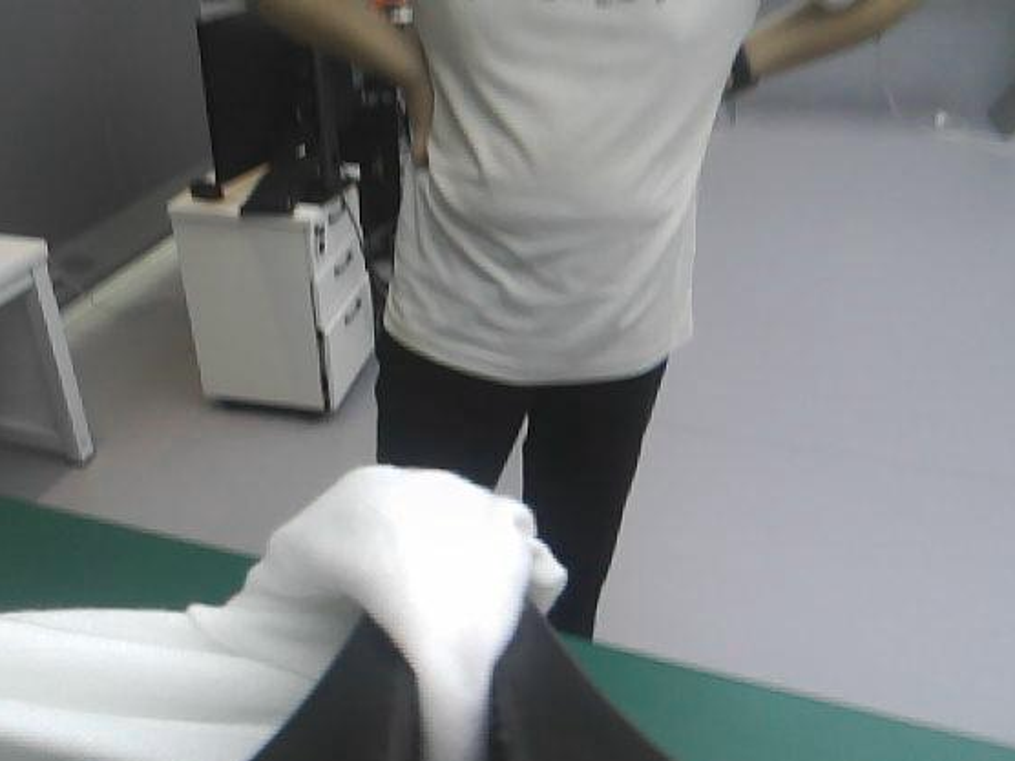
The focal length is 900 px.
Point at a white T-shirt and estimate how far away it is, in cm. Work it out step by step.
Position in the image: (546, 254)
Edges: (417, 171), (694, 197)
Size in pixels = √((694 - 417)² + (197 - 171)²) = 278 px
Real size ≈ 33.7 cm
Distance = focal length · real size / size in pixels = 900 · 33.7 / 278 = 109.1 cm
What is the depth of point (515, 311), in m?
1.105
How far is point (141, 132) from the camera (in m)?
3.472
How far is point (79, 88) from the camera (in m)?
3.130
